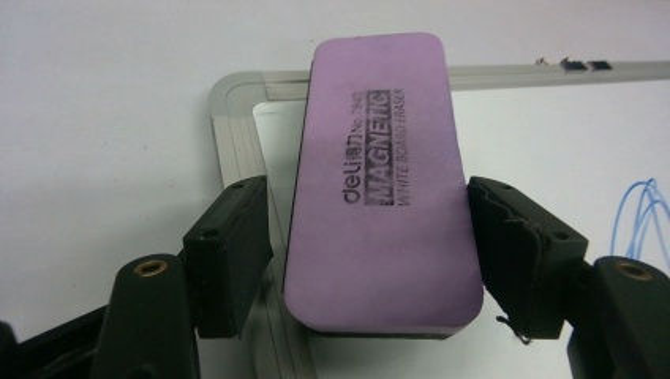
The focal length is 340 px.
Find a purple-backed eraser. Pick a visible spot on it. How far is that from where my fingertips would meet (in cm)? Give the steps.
Where the fingertips would meet: at (366, 209), depth ~ 11.2 cm
Purple-backed eraser: at (384, 280), depth ~ 7.9 cm
Forward = object depth - fingertip depth = 7.9 - 11.2 = -3.3 cm
Right of the fingertips ~ 0.1 cm
Down from the fingertips ~ 1.5 cm
Total distance = sqrt(forward**2 + right**2 + down**2) = sqrt((-3.3)**2 + 0.1**2 + 1.5**2) = 3.6 cm
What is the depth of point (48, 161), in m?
0.13
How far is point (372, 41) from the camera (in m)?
0.12
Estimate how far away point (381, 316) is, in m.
0.08
